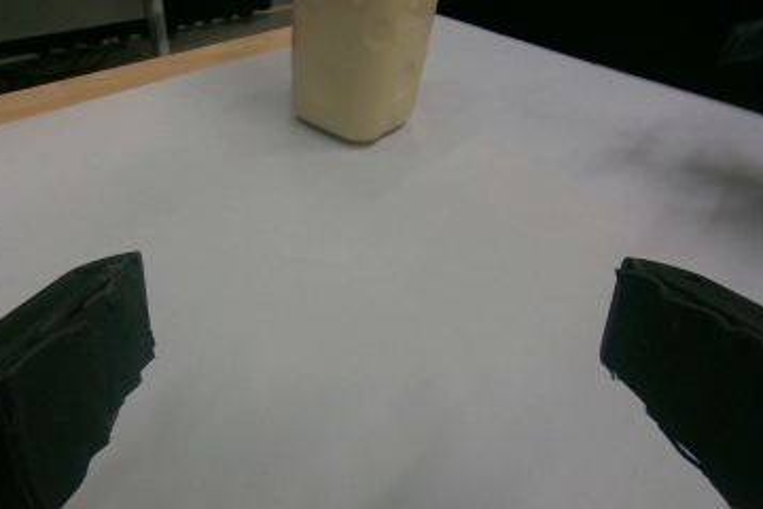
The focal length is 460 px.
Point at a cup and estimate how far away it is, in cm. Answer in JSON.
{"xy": [361, 64], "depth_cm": 30.9}
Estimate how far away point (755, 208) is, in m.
0.344
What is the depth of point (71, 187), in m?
0.285
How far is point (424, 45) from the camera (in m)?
0.341
